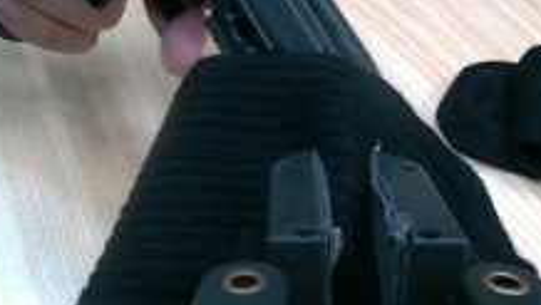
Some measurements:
What's the as-the-crow-flies distance from the point at [485, 8] to the point at [269, 105] (cm)? Answer in JSON.
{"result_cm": 27.7}

What's the as-the-crow-flies distance from the point at [321, 269] to the point at [524, 214] (cm)? Answer in JSON.
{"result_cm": 19.1}

What's the as-the-crow-flies distance from the point at [102, 107] to the point at [455, 135] (cm)? Answer in JSON.
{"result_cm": 16.6}

distance from camera to the point at [524, 214] (cm)? Answer in JSON.
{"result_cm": 23.5}

Between the point at [455, 135] and the point at [269, 105], which is nearer the lens? Answer in JSON.
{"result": "point at [269, 105]"}

Guess how far the point at [6, 43] is from the lens. Give it in cm. Answer in JSON.
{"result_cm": 27.6}

Ranking the point at [321, 269] and the point at [485, 8] by distance from the camera, which comes out farther? Answer in JSON.
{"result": "point at [485, 8]"}

What's the camera's distance to the point at [102, 107] (cm)? Answer in JSON.
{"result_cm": 25.4}

